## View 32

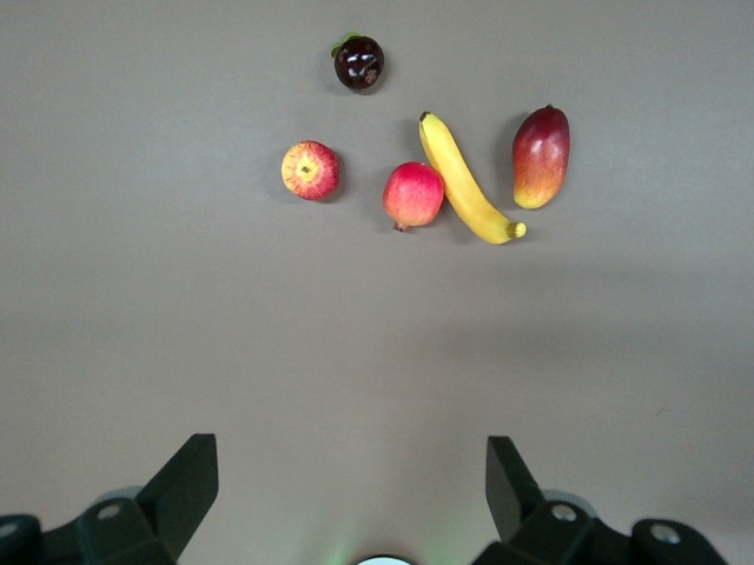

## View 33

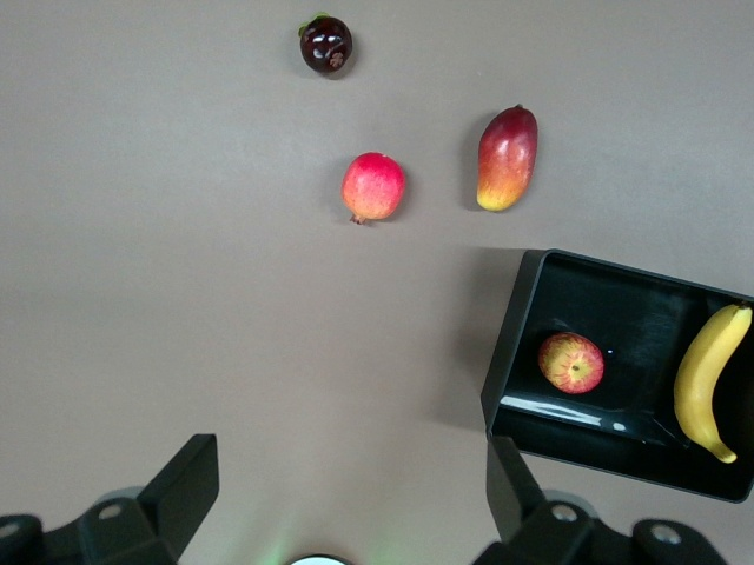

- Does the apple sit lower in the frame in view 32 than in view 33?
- no
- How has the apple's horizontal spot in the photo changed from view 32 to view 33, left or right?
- right
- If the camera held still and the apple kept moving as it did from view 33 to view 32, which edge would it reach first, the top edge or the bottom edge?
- the top edge
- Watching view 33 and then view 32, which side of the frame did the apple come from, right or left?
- right
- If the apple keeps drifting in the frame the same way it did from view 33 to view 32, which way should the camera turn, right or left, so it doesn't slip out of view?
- left
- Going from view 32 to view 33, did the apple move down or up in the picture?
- down
